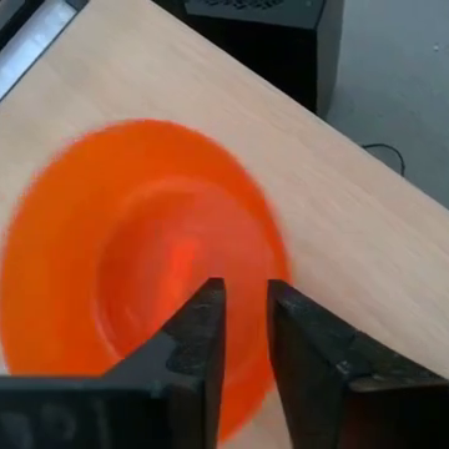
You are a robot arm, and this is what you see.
the orange bowl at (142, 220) approach-axis distance ahead of gripper: 8.5 centimetres
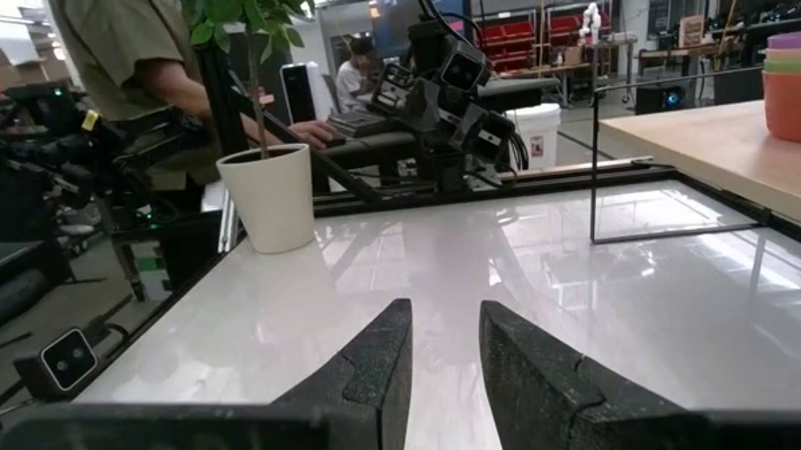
the orange bowl at (796, 92) approach-axis distance ahead of gripper: 21.9 centimetres
